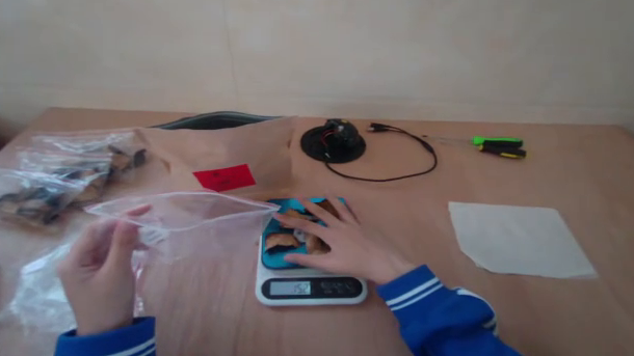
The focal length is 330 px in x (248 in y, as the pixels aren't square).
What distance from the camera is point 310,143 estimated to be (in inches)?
24.31

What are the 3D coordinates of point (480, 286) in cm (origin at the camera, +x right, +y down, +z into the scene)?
(20.7, 18.0, 46.6)

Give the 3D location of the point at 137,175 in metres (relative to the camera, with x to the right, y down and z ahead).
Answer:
(-0.295, -0.006, 0.540)

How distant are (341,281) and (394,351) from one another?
0.100 metres

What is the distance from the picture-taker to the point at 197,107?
0.636 m

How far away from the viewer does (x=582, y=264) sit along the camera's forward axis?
0.497m

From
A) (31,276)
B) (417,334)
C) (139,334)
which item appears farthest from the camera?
(31,276)

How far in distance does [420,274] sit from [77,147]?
0.541 m

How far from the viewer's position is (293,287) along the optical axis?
435mm

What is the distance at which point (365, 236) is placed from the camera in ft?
1.400

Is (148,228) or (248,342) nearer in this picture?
(148,228)

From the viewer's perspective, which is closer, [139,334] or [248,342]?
[139,334]

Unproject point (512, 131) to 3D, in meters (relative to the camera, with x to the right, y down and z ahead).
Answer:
(0.385, -0.126, 0.658)

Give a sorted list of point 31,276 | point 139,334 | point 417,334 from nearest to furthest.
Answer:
point 139,334 → point 417,334 → point 31,276

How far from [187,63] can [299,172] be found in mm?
329

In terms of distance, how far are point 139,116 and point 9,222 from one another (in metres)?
0.319

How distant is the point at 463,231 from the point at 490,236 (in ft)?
0.125

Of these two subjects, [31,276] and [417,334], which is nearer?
[417,334]

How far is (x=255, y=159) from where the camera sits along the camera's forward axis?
40.6 cm

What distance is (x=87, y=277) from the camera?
0.270 meters

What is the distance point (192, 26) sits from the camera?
492mm

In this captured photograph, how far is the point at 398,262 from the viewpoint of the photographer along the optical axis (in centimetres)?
39.8

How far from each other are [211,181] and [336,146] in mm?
257
